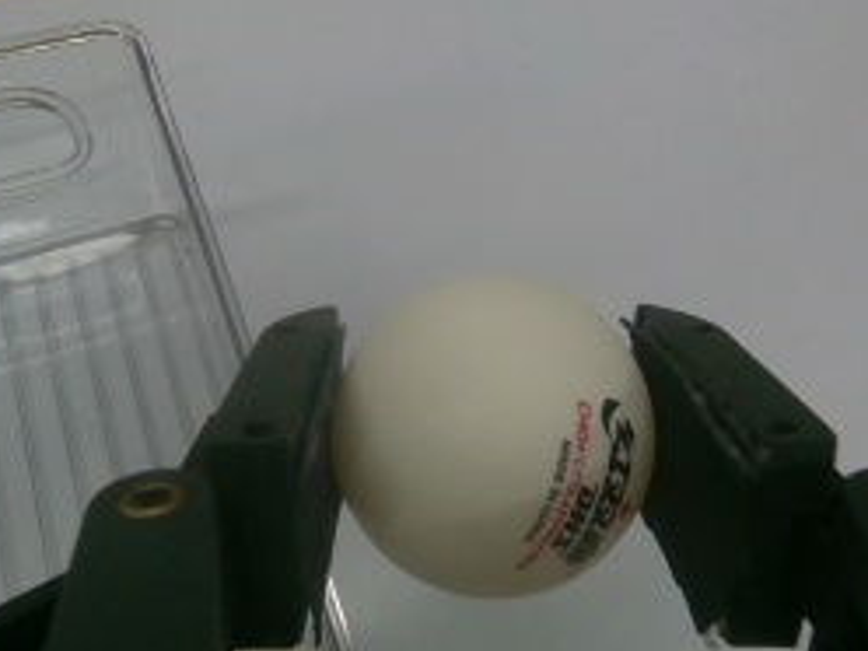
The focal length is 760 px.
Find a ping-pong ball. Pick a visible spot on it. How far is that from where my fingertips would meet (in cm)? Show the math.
Where the fingertips would meet: pixel (478, 372), depth ≈ 11.4 cm
Ping-pong ball: pixel (491, 421), depth ≈ 7.8 cm
Ahead = object depth − fingertip depth = 7.8 − 11.4 = -3.6 cm
Right of the fingertips ≈ -0.2 cm
Down from the fingertips ≈ 0.3 cm
Distance = √(ahead² + right² + down²) = √((-3.6)² + (-0.2)² + 0.3²) = 3.6 cm
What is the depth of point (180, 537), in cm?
6.4
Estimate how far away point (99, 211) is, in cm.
23.9
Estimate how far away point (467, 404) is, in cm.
7.9
